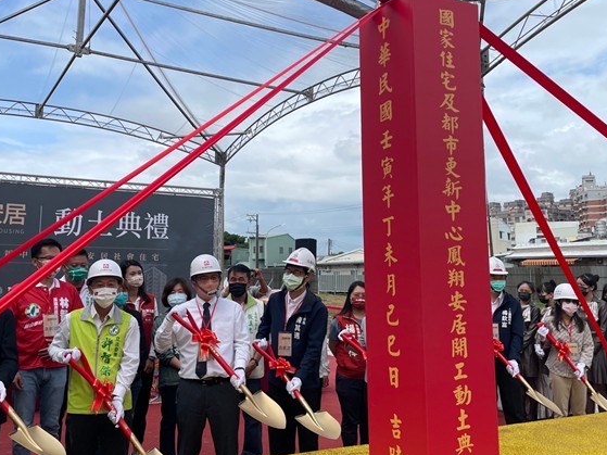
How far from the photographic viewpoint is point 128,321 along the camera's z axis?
2923 millimetres

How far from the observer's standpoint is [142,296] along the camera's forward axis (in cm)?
428

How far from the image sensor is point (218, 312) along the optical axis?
9.80ft

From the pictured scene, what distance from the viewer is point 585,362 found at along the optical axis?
411 cm

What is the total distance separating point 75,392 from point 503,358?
2593 millimetres

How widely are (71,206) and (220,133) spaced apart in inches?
218

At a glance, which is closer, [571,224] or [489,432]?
[489,432]

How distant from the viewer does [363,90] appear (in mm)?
1906

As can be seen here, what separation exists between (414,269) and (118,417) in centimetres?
171

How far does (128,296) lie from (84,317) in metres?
1.34

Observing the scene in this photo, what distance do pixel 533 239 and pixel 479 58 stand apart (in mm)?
38904

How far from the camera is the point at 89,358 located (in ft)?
9.22

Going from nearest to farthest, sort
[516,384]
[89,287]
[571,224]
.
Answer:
[89,287] < [516,384] < [571,224]

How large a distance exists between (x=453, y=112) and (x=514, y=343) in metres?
2.75

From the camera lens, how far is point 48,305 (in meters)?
3.60

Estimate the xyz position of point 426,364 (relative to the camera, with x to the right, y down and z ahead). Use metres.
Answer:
(0.35, 0.38, 1.58)

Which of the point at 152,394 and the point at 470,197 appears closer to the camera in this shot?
the point at 470,197

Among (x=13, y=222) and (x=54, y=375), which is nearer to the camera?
(x=54, y=375)

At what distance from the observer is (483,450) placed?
5.49 ft

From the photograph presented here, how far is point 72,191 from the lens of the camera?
21.6 feet

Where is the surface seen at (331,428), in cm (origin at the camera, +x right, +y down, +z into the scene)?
(13, 93, 259)

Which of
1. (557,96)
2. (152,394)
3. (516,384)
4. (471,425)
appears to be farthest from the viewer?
(152,394)

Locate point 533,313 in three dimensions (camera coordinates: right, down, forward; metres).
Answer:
(2.06, 0.76, 5.00)
